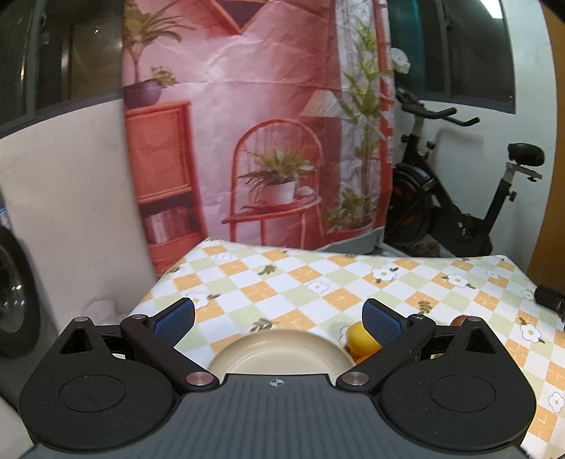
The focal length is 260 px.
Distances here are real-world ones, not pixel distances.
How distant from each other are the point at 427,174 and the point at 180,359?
152.3cm

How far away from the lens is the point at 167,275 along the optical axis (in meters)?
0.568

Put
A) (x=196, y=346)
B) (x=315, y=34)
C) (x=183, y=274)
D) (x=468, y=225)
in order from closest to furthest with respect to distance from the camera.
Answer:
(x=196, y=346), (x=183, y=274), (x=315, y=34), (x=468, y=225)

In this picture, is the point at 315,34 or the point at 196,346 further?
the point at 315,34

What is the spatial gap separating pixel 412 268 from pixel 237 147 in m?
0.679

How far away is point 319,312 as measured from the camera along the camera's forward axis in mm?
448

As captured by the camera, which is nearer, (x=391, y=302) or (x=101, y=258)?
(x=391, y=302)

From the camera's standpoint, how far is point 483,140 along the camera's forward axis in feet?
3.563

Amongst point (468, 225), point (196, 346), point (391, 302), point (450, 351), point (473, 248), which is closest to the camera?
point (450, 351)

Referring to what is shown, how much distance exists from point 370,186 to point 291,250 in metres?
0.836

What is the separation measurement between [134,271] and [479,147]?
77.16 inches

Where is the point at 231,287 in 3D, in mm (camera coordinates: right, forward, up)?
(-91, 525, -99)

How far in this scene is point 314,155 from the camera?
1062 mm

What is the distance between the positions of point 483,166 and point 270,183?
1234mm

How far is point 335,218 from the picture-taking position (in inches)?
49.28

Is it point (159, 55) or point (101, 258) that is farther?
point (101, 258)

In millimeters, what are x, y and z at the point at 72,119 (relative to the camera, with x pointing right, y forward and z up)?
(-832, 756, 483)

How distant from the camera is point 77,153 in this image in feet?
2.680

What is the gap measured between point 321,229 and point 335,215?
105 mm

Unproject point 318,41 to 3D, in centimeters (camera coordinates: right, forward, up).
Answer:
(17.2, 86.1, 81.2)

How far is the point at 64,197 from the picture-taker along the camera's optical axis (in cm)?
84.4

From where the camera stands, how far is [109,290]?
1.076m

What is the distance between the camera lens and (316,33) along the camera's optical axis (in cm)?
84.0
